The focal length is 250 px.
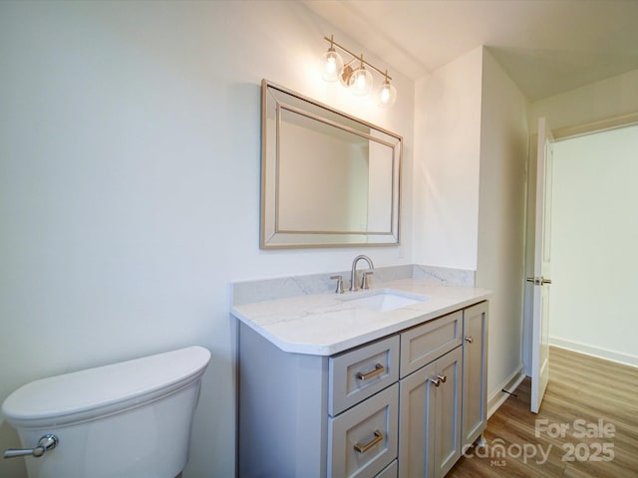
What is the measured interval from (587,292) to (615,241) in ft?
1.89

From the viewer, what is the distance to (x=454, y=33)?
1.49 metres

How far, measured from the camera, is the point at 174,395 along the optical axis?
0.74 m

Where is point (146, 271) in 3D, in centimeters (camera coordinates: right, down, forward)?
(-61, 11, 90)

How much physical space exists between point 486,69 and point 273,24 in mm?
1389

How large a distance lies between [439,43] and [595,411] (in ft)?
8.72

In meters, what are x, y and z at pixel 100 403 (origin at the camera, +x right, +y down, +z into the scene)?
(-0.53, 0.40, 0.62)

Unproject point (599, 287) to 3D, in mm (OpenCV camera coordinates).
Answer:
(2890, 498, 2623)

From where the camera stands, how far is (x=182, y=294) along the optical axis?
98 cm

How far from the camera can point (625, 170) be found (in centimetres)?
247

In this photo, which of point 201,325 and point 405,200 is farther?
point 405,200

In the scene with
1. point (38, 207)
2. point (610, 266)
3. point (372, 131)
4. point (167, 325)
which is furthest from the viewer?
point (610, 266)

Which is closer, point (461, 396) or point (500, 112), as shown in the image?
point (461, 396)

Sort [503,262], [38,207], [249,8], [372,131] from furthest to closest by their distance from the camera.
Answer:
[503,262] → [372,131] → [249,8] → [38,207]

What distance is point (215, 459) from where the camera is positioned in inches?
41.1

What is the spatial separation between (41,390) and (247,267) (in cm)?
68

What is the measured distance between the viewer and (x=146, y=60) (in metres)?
0.90

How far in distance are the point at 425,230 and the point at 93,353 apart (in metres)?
1.91

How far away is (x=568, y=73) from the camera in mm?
1880

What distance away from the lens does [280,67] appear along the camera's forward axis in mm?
1229

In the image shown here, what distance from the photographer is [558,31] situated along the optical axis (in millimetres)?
1469

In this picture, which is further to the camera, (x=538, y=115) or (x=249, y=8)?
(x=538, y=115)

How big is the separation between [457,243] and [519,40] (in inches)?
50.9
